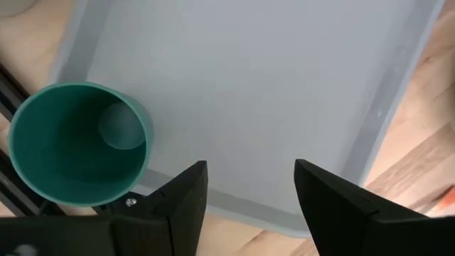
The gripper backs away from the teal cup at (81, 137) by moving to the right.
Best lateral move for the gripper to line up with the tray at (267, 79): right.
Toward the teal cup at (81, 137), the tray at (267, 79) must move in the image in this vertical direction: down.
